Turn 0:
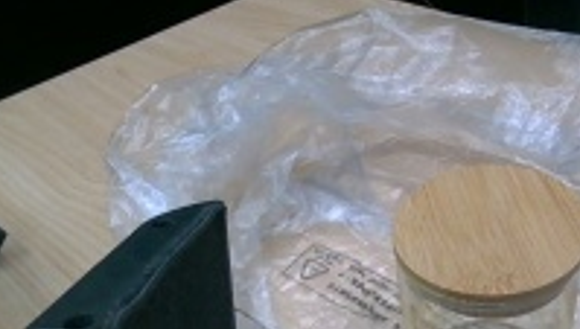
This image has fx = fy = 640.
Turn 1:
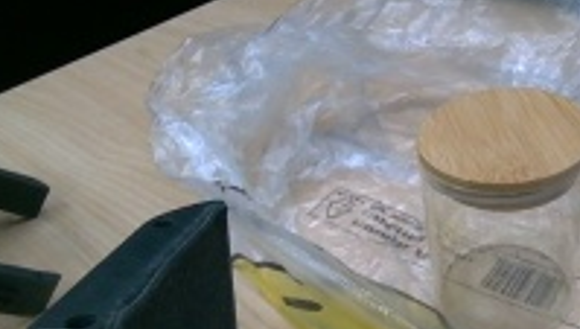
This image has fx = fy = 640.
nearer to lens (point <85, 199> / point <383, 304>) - point <383, 304>
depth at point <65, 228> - 0.404 meters
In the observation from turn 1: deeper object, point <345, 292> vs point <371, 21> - point <371, 21>
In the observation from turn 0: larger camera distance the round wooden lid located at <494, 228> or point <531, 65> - point <531, 65>
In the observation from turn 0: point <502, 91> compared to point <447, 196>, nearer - point <447, 196>
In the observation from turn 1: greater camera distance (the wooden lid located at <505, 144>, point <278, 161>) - point <278, 161>
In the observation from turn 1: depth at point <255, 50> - 0.372 meters
